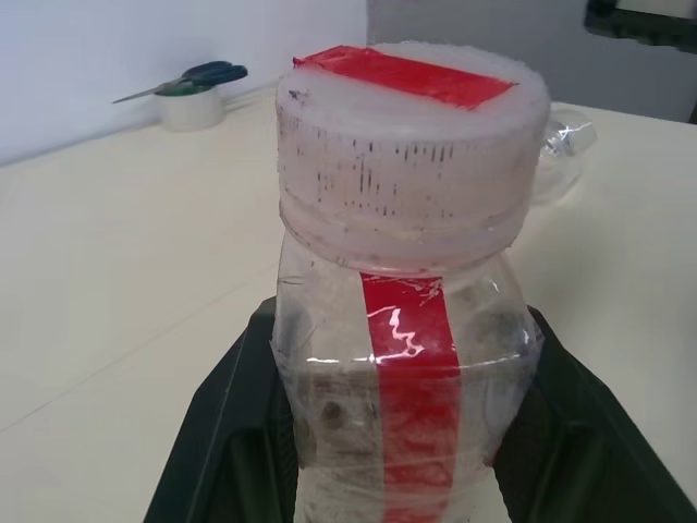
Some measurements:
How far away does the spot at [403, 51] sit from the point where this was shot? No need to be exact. 7 cm
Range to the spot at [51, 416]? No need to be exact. 22 cm
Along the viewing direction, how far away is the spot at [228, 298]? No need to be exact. 29 cm
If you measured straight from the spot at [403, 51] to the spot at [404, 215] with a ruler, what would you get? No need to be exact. 3 cm
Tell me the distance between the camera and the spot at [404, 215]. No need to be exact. 6 cm
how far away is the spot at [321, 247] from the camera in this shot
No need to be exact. 6 cm
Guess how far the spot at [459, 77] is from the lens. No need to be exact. 6 cm
